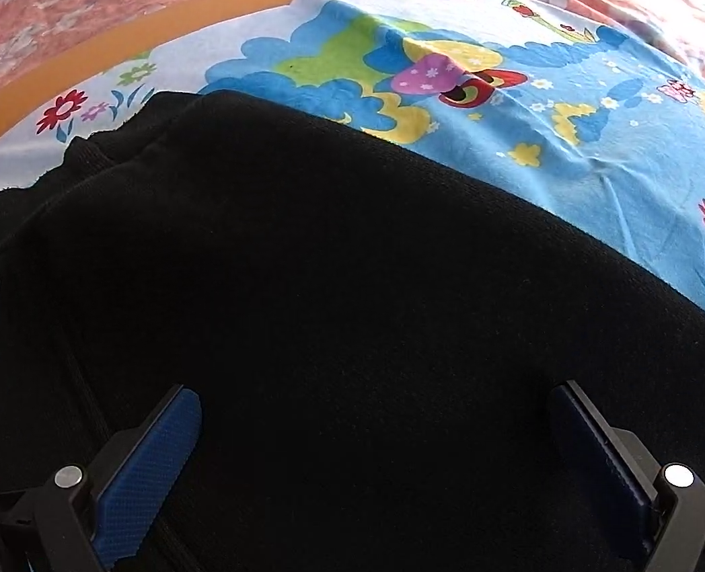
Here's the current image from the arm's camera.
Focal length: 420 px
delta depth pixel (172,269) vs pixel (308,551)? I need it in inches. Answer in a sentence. Behind pixel (308,551), at a greater camera distance, sits pixel (172,269), by 1.3 in.
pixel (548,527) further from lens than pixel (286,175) No
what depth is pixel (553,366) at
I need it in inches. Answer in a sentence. Measured from the camera, pixel (553,366) is 4.2 in away.
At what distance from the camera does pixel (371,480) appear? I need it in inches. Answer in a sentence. The depth of pixel (371,480) is 3.9 in.
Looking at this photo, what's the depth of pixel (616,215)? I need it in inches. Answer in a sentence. Relative to the camera, pixel (616,215) sits at a depth of 6.3 in.
